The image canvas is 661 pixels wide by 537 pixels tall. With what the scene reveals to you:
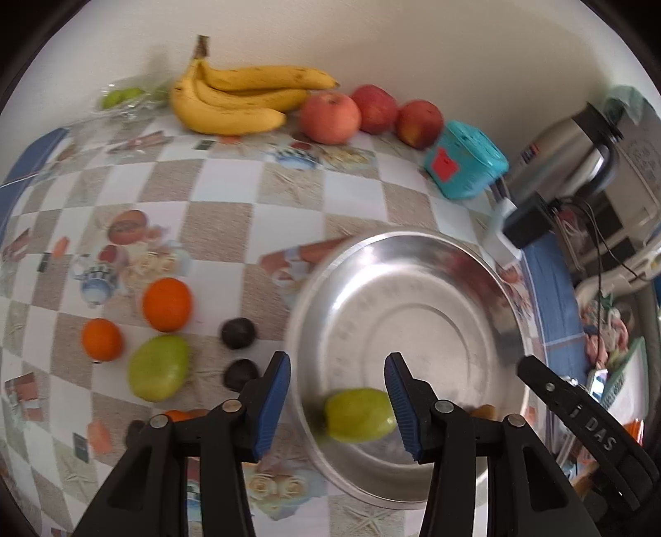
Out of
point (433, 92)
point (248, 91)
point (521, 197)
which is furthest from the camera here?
point (521, 197)

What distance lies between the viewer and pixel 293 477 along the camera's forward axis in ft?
0.48

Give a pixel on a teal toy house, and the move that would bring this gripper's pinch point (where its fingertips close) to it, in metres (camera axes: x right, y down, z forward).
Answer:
[464,165], offset (0.155, -0.184, 0.116)

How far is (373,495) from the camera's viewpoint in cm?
12.7

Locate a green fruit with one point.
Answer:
[359,415]

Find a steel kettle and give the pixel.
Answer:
(574, 144)

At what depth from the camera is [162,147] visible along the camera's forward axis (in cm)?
22.2

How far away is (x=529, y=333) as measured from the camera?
9.96 inches

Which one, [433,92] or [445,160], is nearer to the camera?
[445,160]

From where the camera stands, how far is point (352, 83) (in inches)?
11.98

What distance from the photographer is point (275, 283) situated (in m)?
0.20

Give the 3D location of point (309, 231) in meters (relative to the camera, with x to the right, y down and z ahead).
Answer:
(-0.023, -0.054, 0.223)

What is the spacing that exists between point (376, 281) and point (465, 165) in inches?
7.31

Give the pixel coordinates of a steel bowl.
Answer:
(413, 297)

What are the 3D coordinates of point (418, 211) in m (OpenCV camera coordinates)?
(0.095, -0.091, 0.271)

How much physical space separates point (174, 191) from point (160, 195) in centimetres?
1.7

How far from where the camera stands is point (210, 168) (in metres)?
0.22

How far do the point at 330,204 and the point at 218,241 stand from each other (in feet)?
0.37

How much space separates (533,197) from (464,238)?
0.349 ft

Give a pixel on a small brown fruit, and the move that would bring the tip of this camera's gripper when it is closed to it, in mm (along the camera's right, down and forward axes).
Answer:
(483, 412), offset (133, 74, 50)

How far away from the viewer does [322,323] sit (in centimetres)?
18.8

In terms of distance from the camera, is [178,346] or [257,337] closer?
[178,346]
